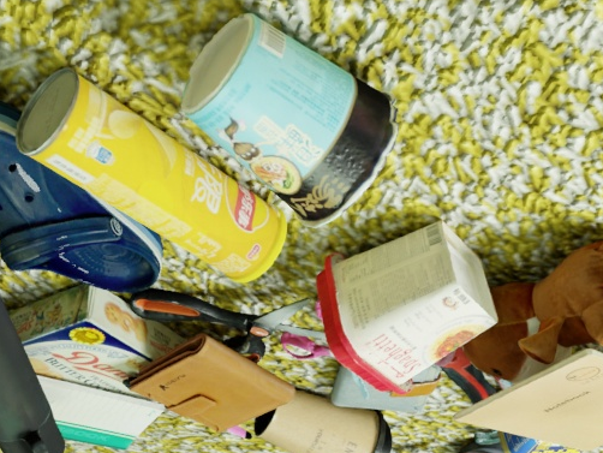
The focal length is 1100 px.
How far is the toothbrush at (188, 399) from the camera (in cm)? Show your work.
Edges: (151, 368), (257, 416)
Real span across the view ≈ 12.2 cm
Apparent span = √((257 - 151)² + (416 - 368)²) = 116 px
Distance from the camera = focal length · real span / apparent span = 1100 · 12.2 / 116 = 115.7 cm
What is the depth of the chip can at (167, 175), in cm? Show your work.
Edges: (31, 100), (273, 263)
Real span across the view ≈ 22.2 cm
Apparent span = √((273 - 31)² + (263 - 100)²) = 292 px
Distance from the camera = focal length · real span / apparent span = 1100 · 22.2 / 292 = 83.6 cm
